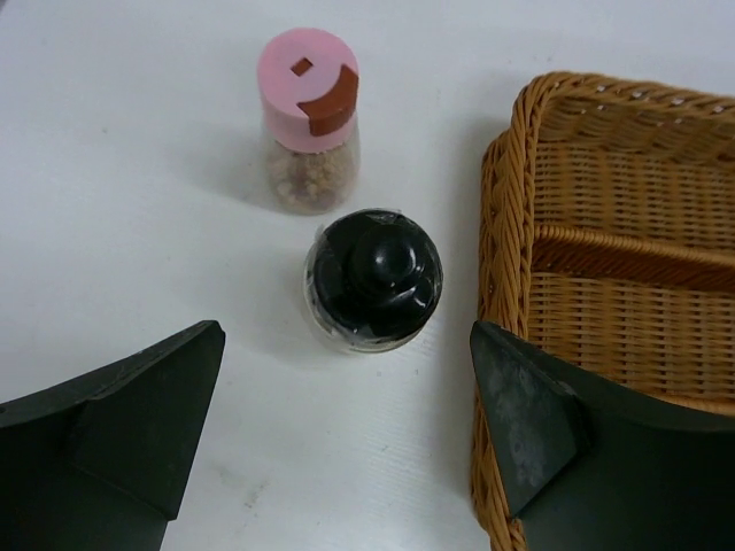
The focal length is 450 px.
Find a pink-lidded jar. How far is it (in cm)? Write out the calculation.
Location: (307, 68)
Edge pixels: (263, 122), (356, 120)
Size in pixels = sqrt((356 - 263)^2 + (122 - 120)^2) = 93 px
Actual size ≈ 4.5 cm
Depth = focal length * actual size / size in pixels = 450 * 4.5 / 93 = 21.8 cm
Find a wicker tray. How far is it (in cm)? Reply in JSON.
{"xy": [641, 223], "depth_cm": 31.5}
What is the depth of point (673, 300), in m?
0.305
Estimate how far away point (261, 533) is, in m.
0.263
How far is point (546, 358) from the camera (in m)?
0.104
